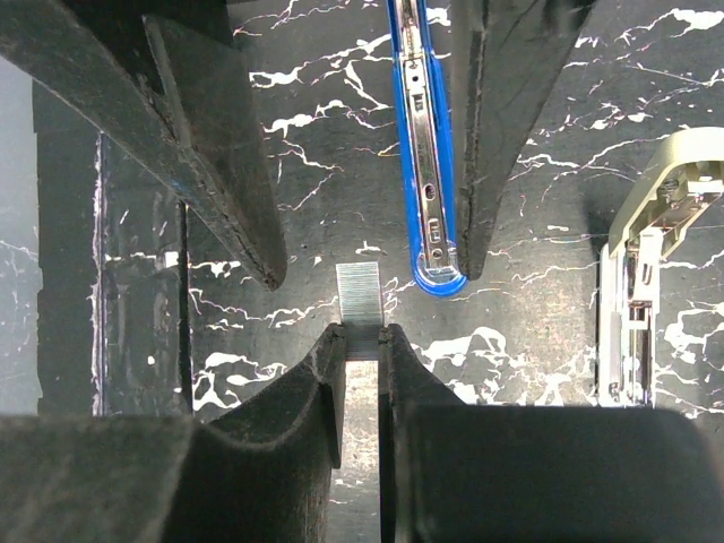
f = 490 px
greater camera distance (the spot at pixel 71,53, the spot at pixel 77,290) ... the spot at pixel 77,290
the spot at pixel 436,272 compared to the spot at pixel 385,364, nearer ... the spot at pixel 385,364
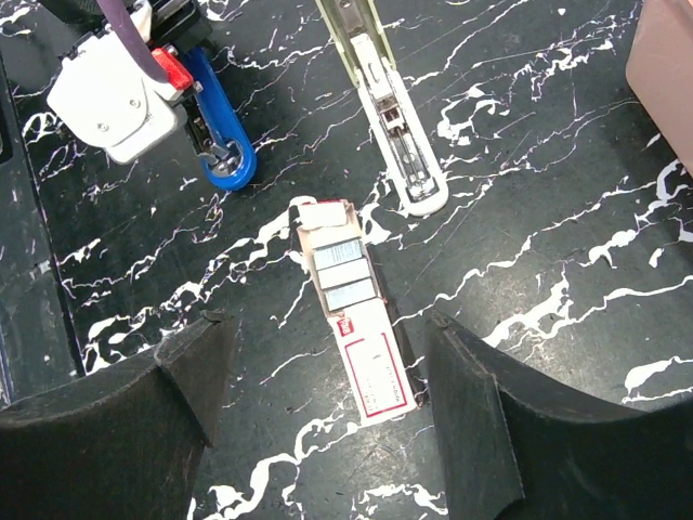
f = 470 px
greater camera distance (the spot at pixel 509,278, the spot at pixel 524,458) ... the spot at pixel 509,278
the spot at pixel 606,413 compared to the spot at pixel 632,354, nearer ... the spot at pixel 606,413
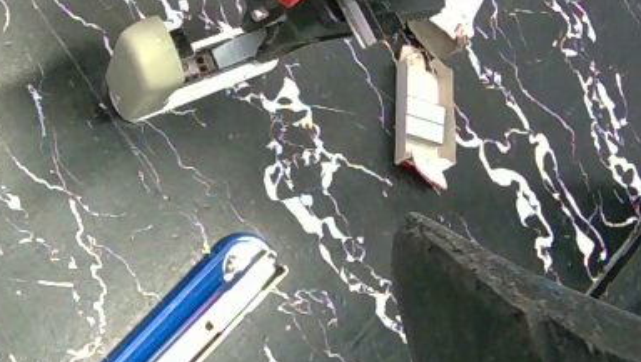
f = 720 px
greater camera distance (the spot at pixel 224,269, the spot at pixel 413,164) ... the spot at pixel 413,164
the spot at pixel 169,199 compared to the spot at pixel 565,217, nearer ... the spot at pixel 169,199
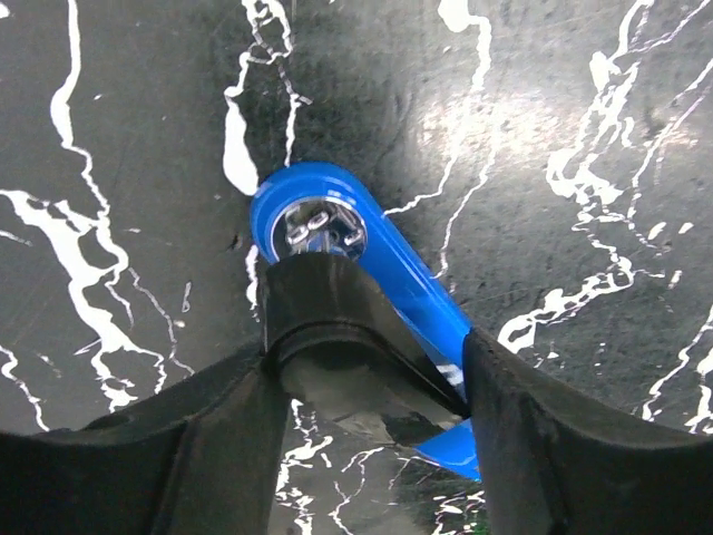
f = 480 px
greater camera distance (the spot at pixel 103,144, the spot at pixel 636,342) ... the spot at pixel 636,342
the spot at pixel 701,47 compared to the spot at pixel 313,358, nearer ... the spot at pixel 313,358
